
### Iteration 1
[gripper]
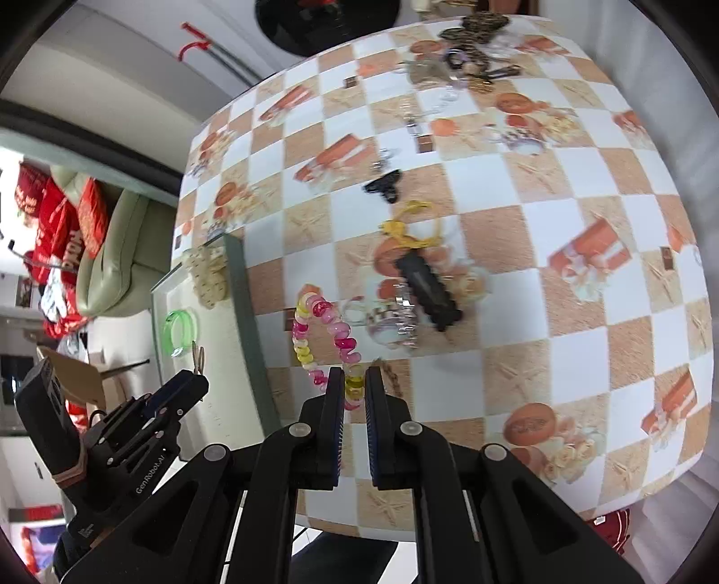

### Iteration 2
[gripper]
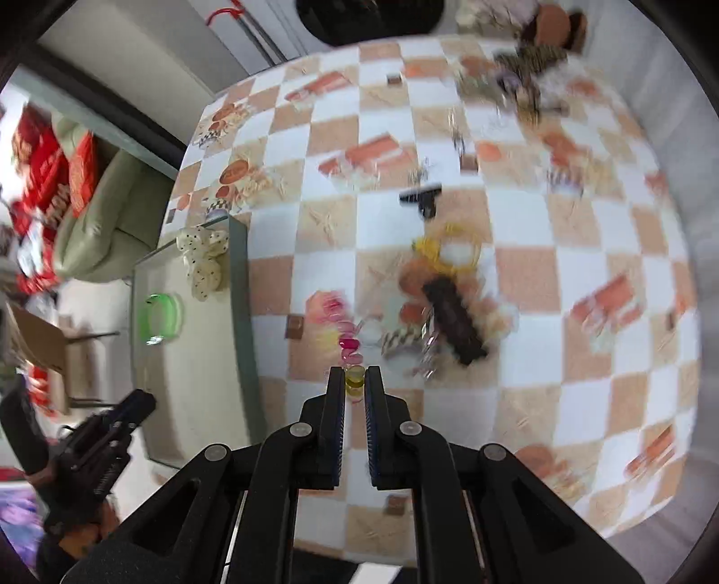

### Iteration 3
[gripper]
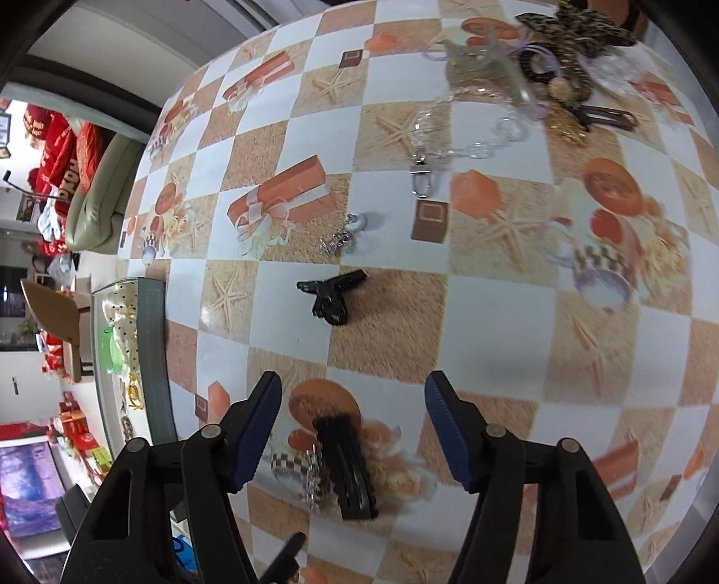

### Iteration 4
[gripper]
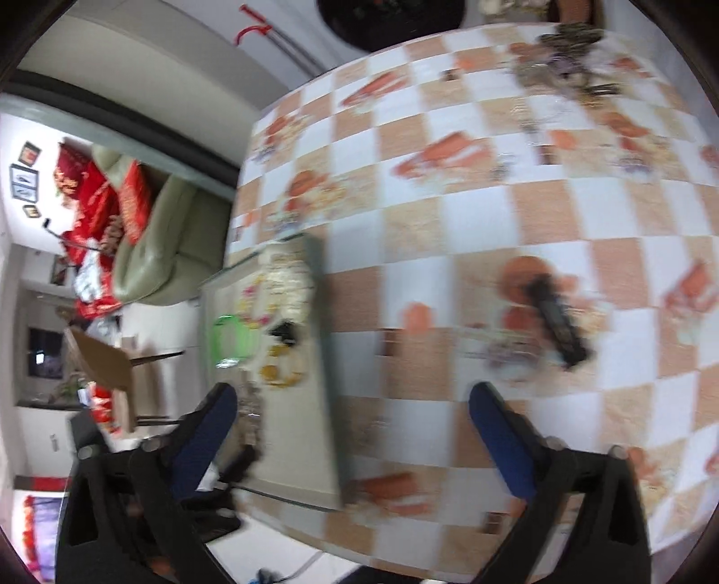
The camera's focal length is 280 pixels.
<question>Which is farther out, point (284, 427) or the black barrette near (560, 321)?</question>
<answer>Point (284, 427).</answer>
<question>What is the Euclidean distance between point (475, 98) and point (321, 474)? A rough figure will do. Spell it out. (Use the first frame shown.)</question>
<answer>Thirty-eight centimetres.</answer>
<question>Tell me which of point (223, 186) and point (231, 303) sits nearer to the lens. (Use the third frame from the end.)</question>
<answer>Point (231, 303).</answer>
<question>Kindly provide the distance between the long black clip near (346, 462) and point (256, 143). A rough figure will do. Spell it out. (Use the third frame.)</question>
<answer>Twenty-six centimetres.</answer>
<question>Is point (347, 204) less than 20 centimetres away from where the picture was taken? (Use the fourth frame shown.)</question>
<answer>No.</answer>
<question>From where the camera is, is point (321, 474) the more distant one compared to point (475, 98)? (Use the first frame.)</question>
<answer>No.</answer>
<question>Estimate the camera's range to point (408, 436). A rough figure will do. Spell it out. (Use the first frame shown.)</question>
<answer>Seven centimetres.</answer>
